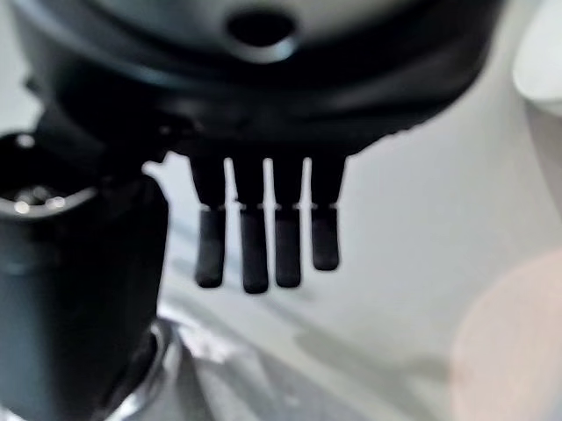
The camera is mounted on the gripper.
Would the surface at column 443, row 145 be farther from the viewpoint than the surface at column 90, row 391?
yes
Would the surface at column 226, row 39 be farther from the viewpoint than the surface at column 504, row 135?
no
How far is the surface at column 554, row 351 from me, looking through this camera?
36.7 cm
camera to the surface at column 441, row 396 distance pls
39.2 cm
